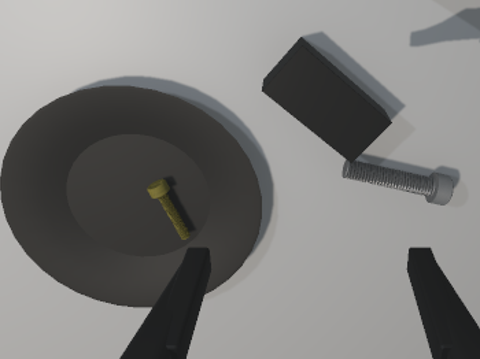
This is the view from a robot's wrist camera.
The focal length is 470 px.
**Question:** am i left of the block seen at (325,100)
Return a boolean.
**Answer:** True

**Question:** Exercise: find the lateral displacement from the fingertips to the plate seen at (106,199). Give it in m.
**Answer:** 0.162 m to the left

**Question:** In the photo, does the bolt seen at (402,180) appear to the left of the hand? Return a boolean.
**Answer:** False

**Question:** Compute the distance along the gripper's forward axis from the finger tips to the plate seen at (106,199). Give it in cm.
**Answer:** 20.3 cm

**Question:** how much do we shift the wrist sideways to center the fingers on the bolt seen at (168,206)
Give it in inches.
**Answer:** 4.3 in to the left

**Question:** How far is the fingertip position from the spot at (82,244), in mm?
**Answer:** 308 mm

